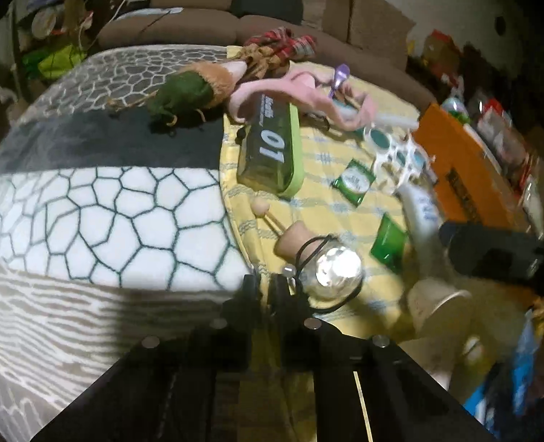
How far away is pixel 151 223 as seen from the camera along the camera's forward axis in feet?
0.425

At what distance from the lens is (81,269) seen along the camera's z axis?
0.098m

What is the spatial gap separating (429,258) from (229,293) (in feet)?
0.569

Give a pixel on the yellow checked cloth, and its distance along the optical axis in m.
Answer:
(319, 191), 0.182 m

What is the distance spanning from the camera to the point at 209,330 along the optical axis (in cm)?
7.6

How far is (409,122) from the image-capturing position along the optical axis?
219mm

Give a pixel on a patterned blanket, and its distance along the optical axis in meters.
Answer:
(88, 217), 0.116 meters

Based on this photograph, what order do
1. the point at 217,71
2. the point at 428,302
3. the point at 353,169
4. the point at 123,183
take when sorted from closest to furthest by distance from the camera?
the point at 428,302 < the point at 123,183 < the point at 217,71 < the point at 353,169

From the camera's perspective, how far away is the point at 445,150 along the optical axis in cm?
21.5

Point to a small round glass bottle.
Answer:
(336, 273)

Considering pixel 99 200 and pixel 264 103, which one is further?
pixel 264 103

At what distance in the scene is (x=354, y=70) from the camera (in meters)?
0.811

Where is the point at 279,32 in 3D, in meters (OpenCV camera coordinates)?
(0.012, -0.243, 0.211)

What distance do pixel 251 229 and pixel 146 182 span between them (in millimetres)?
86

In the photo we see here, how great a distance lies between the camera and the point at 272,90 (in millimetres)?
182

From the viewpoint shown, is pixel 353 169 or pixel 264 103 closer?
pixel 264 103

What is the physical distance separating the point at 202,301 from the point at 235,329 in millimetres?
45

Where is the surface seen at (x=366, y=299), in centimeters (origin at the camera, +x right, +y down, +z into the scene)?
(6.7, 5.6, 14.1)

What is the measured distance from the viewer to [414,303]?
13.0 centimetres

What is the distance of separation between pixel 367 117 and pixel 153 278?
0.248 m
